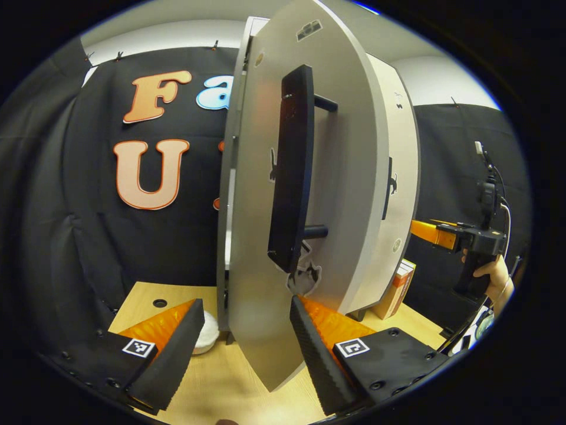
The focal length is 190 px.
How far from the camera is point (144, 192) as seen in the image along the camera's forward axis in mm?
553

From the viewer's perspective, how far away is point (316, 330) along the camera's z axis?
9.2 cm

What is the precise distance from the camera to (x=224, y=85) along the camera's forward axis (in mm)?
580

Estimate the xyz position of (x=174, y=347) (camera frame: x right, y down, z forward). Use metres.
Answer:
(-0.052, 0.081, 0.061)

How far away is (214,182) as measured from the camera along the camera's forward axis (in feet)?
2.12

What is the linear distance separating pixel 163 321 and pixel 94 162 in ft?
2.63

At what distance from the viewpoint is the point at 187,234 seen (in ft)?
2.13

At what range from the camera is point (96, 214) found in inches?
18.85

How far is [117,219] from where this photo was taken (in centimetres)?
52.6

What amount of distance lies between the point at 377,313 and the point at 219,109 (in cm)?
107.2

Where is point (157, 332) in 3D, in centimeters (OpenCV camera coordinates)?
(-6.9, 8.1, 7.0)

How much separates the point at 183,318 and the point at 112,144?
30.69 inches

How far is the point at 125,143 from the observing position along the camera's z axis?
477 millimetres

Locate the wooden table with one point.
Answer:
[224,389]

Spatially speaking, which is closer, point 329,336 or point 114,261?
point 329,336

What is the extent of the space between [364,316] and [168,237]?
839 millimetres

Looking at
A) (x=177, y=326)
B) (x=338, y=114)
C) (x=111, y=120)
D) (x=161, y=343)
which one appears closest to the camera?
(x=161, y=343)

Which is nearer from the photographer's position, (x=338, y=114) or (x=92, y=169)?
(x=338, y=114)
